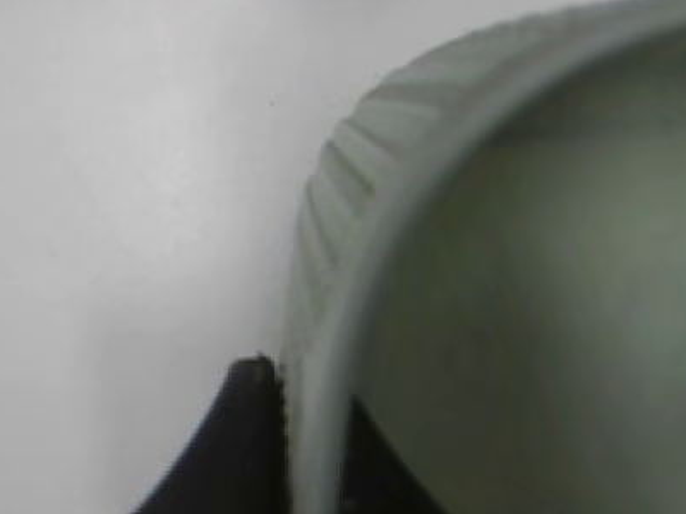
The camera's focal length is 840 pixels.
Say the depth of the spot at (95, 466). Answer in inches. around 9.1 in
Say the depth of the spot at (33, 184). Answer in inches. around 8.8 in
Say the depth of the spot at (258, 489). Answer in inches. around 3.5 in
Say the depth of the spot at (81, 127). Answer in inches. around 8.8 in
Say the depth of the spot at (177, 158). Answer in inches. around 8.9 in
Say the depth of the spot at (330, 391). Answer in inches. around 4.2 in
